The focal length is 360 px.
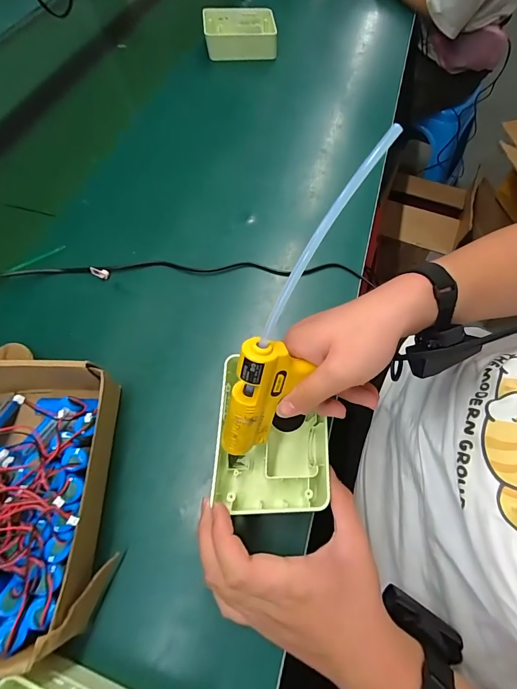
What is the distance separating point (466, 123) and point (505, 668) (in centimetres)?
136.2

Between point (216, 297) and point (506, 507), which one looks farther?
point (216, 297)

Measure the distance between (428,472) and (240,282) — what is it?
0.312 meters

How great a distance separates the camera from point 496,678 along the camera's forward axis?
0.356 metres

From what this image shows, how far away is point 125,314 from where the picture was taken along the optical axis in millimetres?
485

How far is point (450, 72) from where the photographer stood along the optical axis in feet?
2.710

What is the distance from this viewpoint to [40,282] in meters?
0.490

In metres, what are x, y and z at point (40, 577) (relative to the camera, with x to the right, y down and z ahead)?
(-0.152, 0.162, 0.328)

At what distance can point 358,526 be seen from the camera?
0.347m

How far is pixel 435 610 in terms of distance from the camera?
378 millimetres

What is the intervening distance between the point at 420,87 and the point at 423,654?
115.1cm

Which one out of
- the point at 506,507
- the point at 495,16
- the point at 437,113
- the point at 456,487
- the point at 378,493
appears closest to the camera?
the point at 506,507

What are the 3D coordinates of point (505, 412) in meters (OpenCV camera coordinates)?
(0.238, 0.061, 0.319)

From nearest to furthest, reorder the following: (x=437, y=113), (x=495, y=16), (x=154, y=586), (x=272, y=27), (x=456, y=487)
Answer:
(x=456, y=487) < (x=154, y=586) < (x=272, y=27) < (x=495, y=16) < (x=437, y=113)

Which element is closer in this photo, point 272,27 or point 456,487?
point 456,487

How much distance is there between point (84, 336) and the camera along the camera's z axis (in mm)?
475

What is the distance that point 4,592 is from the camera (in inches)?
12.85

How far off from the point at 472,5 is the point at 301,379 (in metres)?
1.012

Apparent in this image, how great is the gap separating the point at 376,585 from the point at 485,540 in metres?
0.101

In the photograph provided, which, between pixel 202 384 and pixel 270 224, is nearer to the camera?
pixel 202 384

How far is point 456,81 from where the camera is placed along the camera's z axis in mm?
848

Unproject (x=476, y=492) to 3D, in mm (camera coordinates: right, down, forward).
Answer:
(198, 127, 316)

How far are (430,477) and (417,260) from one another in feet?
2.794
